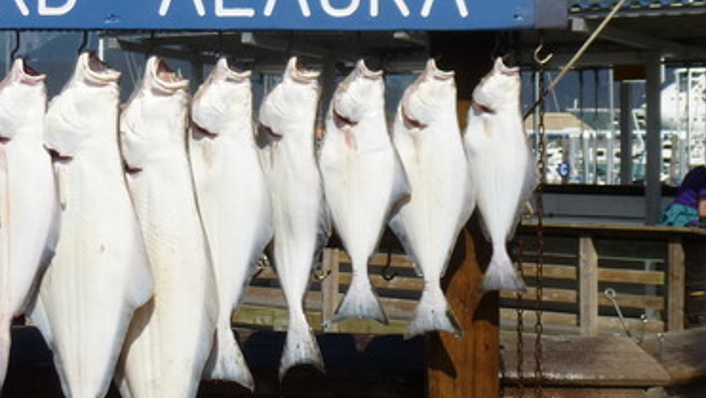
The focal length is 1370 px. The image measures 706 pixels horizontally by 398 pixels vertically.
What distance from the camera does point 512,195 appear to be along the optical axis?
3738 millimetres

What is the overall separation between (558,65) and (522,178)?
18.1m

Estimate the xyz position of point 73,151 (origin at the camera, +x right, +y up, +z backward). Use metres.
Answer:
(-0.72, 0.12, -3.49)

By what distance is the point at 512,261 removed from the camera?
3.83 m

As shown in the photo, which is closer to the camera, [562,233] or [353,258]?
[353,258]

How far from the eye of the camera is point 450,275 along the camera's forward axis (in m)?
3.90

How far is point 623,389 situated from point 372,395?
0.72m

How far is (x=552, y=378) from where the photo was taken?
401cm

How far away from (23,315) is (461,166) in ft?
4.05

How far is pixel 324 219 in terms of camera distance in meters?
3.67

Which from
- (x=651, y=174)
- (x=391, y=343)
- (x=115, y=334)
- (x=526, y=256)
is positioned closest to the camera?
(x=115, y=334)

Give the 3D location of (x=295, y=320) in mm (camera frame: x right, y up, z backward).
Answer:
(-149, -315, -3572)

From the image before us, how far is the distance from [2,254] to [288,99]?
851mm

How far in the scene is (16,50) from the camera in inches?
149

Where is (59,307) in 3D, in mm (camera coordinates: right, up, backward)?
(-757, -282, -3509)

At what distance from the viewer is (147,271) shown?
11.4 ft

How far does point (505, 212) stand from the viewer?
3742 mm

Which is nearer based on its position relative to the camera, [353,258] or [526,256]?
[353,258]

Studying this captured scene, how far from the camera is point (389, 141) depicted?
3.65 meters

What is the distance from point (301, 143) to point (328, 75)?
44.0 feet

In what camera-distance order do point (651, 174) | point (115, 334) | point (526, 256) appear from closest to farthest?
1. point (115, 334)
2. point (526, 256)
3. point (651, 174)

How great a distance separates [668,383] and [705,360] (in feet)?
0.73
